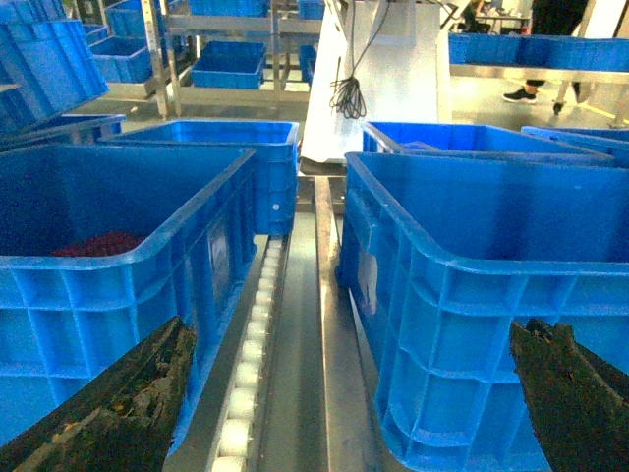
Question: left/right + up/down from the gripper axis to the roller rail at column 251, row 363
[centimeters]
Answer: left by 8.3, down by 24.7

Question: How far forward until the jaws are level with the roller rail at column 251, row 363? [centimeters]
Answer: 21.9

